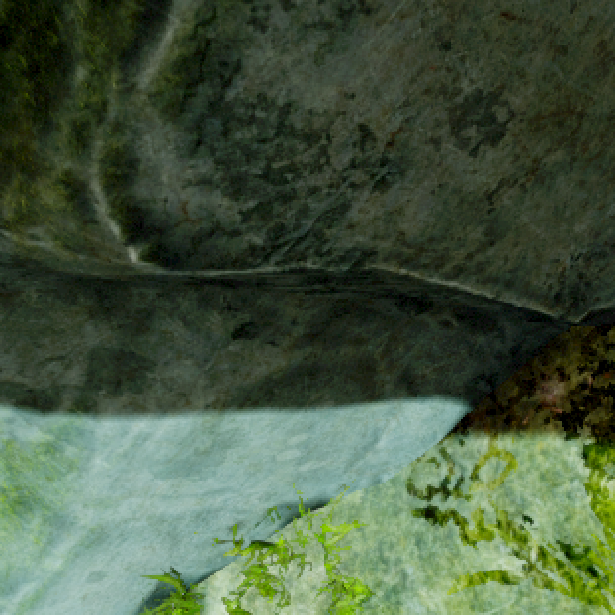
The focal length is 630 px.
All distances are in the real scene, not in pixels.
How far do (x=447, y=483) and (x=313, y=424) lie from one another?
0.60 m

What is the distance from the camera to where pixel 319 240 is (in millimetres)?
1277

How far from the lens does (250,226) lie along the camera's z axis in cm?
121

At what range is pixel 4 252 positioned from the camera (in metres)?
1.22

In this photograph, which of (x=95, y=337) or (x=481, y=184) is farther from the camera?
(x=95, y=337)

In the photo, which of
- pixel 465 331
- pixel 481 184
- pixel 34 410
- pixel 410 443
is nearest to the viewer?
pixel 481 184

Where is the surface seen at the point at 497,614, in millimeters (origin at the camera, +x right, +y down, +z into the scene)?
(657, 1028, 2190)

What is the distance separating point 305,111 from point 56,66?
0.38 meters

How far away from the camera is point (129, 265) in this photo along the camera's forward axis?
3.89 feet

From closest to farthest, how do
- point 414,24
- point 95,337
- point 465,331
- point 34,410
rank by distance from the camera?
point 414,24, point 95,337, point 34,410, point 465,331

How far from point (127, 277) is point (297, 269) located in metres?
0.32

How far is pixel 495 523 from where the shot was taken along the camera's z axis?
2.20 meters

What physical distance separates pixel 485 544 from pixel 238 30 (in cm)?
191

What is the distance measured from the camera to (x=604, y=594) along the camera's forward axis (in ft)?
6.78

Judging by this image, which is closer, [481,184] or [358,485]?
[481,184]

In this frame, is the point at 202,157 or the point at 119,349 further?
the point at 119,349

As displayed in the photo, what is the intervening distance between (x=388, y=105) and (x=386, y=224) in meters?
0.27

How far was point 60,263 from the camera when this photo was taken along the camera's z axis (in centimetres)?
122

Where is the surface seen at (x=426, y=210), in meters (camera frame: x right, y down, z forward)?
(0.26, -0.21, 1.31)

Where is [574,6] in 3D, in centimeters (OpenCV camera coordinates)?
(51, -57, 109)

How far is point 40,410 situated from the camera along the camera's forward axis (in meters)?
1.86

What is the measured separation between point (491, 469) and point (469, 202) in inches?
50.3

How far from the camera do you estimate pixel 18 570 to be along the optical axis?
2.24 meters
